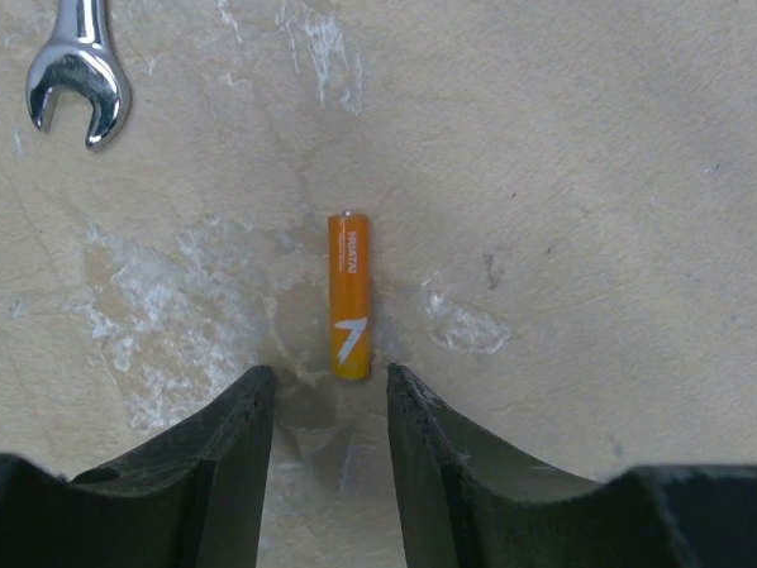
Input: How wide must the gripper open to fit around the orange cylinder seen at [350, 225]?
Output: 0.4 in.
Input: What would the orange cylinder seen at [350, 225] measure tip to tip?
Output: 1.7 in.
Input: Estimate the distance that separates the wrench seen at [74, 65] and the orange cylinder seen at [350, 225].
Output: 3.1 in.
